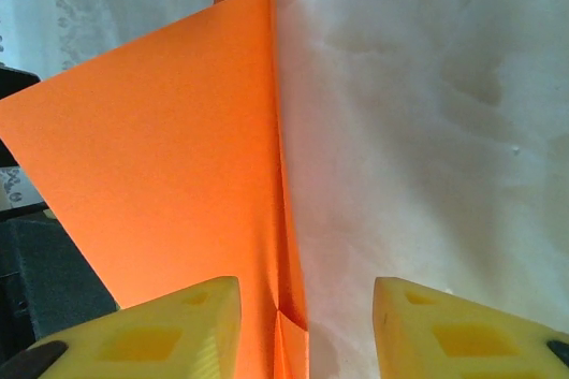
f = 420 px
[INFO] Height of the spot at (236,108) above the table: 1.6 cm
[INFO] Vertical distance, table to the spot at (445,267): 0.0 cm
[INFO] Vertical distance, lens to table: 8.0 cm
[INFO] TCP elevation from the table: 2.6 cm
